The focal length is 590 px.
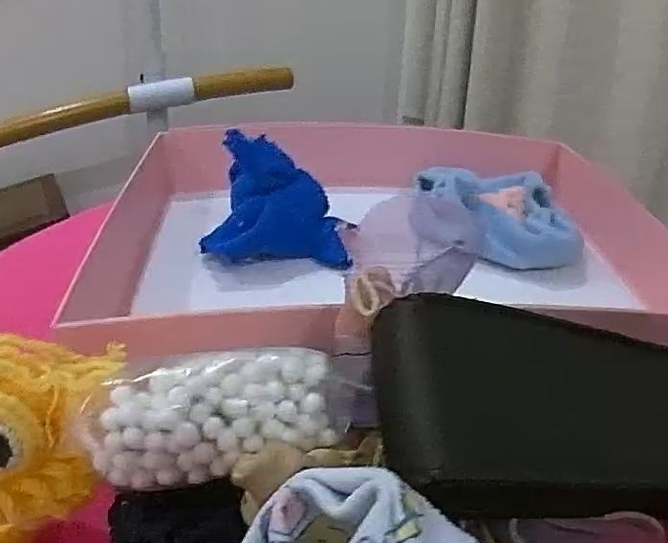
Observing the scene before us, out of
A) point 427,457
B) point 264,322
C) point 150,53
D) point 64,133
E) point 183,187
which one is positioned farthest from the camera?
point 64,133

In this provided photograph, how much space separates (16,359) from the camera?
0.458 feet

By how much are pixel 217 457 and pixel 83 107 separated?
105.7cm

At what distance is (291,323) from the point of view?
0.641 ft

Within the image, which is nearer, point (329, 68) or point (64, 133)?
point (64, 133)

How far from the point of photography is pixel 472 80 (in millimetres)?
1330

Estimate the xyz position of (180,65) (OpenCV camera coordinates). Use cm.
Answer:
(-37.0, -53.7, 141.6)

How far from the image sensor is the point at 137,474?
0.435 feet

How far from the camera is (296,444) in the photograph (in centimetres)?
14.2

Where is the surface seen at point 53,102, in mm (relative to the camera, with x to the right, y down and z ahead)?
(-641, -440, 1277)

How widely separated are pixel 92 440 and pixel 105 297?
0.404ft

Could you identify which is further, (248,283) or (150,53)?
(150,53)

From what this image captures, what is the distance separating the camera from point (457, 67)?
135.9 cm

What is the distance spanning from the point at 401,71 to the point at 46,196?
38.43 inches

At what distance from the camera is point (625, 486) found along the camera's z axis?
0.471 ft

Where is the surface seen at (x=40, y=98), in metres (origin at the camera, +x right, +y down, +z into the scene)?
(-0.664, -0.449, 1.255)

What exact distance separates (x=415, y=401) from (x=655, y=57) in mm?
1076

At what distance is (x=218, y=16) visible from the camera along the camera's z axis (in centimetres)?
140.5

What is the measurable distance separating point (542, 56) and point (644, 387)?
1.183 meters

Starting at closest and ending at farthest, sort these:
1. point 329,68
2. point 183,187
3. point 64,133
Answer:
point 183,187 → point 64,133 → point 329,68

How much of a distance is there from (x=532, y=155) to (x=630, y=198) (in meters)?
0.093

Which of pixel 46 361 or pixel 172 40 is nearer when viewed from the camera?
pixel 46 361

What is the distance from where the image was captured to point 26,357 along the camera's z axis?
14.2 cm
